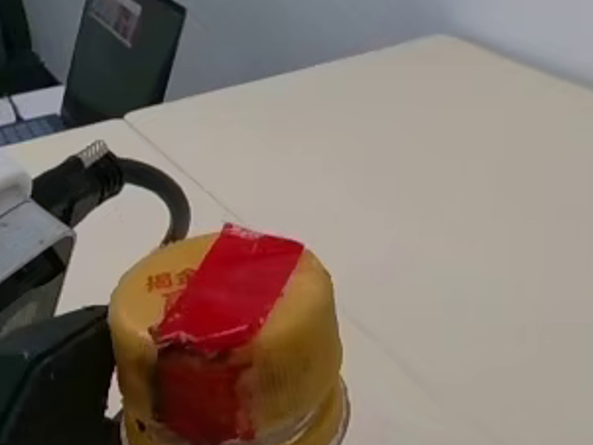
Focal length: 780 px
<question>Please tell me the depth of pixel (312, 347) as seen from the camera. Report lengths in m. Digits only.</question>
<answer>0.089</answer>
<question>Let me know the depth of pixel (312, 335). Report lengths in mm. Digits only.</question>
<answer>89</answer>
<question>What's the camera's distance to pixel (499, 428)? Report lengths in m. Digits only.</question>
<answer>0.360</answer>
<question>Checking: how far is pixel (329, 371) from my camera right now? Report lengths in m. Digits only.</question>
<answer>0.093</answer>
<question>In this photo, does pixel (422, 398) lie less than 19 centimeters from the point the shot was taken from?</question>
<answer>No</answer>
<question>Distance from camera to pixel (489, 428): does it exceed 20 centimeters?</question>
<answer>Yes</answer>
